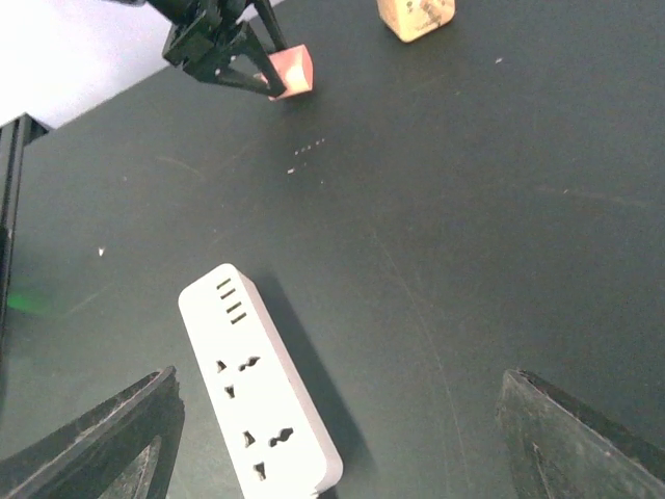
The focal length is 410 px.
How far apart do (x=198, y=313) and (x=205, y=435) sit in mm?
81

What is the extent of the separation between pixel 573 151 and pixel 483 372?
17.2 cm

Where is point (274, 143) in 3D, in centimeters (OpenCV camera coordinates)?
(-5.1, -10.1, 38.5)

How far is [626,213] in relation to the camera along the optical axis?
0.26 meters

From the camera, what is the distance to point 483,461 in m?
0.22

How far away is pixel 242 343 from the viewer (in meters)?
0.26

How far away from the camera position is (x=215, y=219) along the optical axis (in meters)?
0.36

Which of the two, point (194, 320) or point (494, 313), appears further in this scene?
point (194, 320)

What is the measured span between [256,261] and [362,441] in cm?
15.6

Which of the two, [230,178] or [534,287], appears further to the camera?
[230,178]

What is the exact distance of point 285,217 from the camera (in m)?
0.34

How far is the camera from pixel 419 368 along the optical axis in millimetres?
250

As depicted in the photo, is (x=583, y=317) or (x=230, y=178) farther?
(x=230, y=178)

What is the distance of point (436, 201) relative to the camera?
0.30 metres

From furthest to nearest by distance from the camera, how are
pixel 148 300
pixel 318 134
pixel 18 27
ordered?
pixel 18 27 → pixel 318 134 → pixel 148 300

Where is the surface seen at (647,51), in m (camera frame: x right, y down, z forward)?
(0.244, -0.152, 0.307)

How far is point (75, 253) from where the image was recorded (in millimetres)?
401

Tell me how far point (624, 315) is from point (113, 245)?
16.11 inches

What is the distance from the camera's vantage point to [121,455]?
0.236 ft

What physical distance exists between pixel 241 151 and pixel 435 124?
183mm

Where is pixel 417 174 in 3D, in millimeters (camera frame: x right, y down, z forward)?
(70, -60, 319)

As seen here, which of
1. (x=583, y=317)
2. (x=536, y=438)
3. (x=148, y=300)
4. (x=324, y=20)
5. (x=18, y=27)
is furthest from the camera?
(x=18, y=27)

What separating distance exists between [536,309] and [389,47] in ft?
0.96
